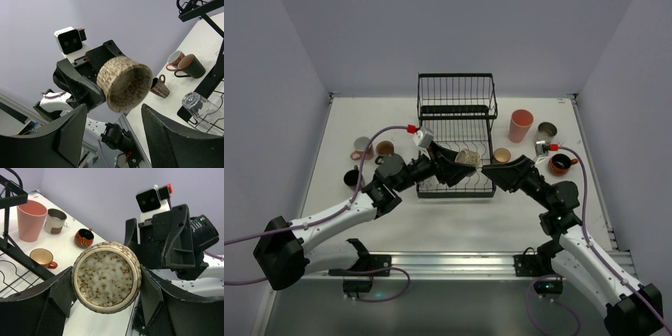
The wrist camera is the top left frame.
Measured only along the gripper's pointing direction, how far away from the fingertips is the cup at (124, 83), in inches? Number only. 1.9
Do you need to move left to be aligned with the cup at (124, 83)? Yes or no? No
